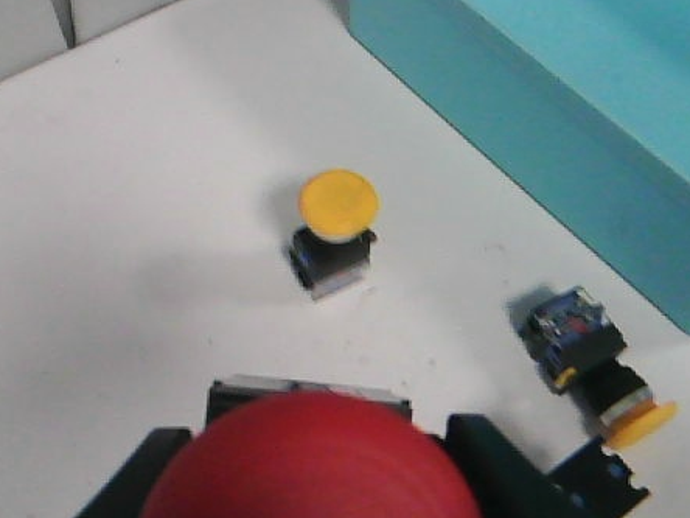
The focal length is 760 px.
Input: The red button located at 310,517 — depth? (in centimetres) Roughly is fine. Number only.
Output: 8
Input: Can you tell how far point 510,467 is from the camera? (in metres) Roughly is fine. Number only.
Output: 0.10
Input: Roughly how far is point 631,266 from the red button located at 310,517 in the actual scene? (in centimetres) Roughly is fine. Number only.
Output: 40
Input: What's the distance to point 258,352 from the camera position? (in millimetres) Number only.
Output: 423
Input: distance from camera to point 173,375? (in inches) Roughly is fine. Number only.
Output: 16
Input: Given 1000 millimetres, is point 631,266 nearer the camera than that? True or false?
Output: True
